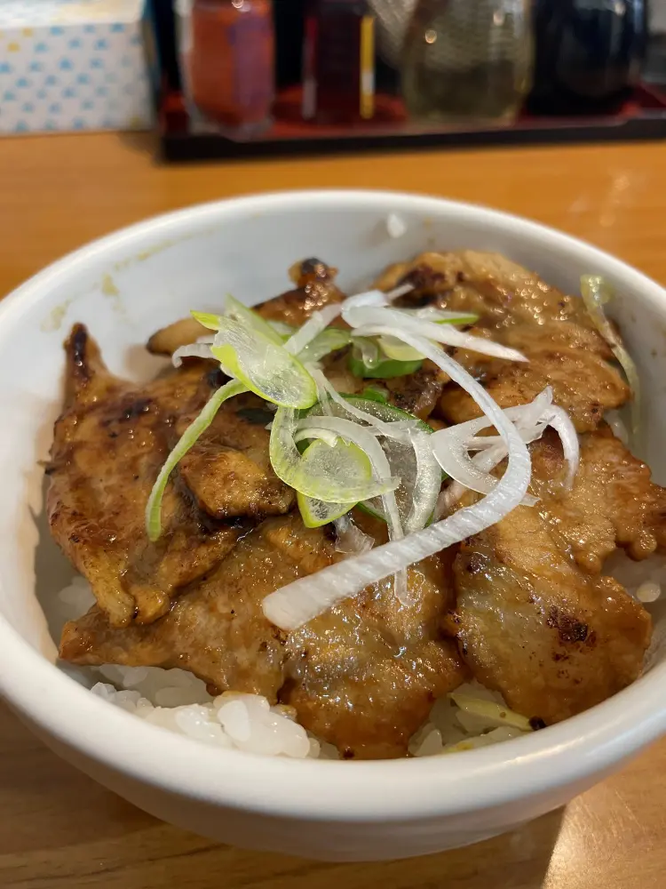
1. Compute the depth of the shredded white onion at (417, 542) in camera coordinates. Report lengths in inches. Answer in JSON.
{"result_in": 6.4}
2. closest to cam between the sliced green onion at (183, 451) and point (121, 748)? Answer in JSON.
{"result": "point (121, 748)"}
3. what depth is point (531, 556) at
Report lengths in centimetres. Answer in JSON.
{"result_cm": 16.6}
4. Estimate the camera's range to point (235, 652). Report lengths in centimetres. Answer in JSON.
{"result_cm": 16.2}
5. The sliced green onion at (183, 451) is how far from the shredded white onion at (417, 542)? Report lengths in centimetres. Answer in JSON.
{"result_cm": 4.4}
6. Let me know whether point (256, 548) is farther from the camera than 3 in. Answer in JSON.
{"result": true}
